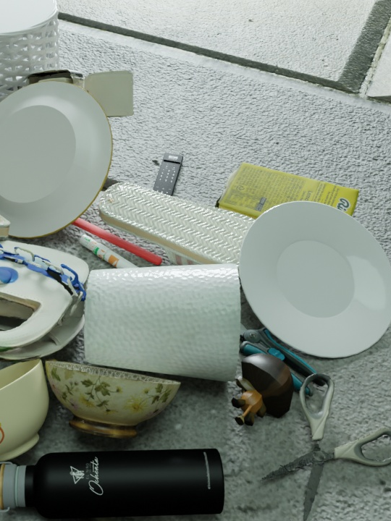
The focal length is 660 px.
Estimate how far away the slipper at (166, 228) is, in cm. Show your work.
Edge pixels: (97, 206), (241, 245)
Physical size parallel to the image plane ≈ 20.2 cm
Apparent size = √((241 − 97)² + (245 − 206)²) = 149 px
Depth = focal length × physical size / apparent size = 660 × 20.2 / 149 = 89.5 cm
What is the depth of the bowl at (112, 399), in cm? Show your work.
Edge pixels: (44, 367), (178, 389)
Physical size parallel to the image plane ≈ 14.0 cm
Apparent size = √((178 − 44)² + (389 − 367)²) = 136 px
Depth = focal length × physical size / apparent size = 660 × 14.0 / 136 = 67.9 cm
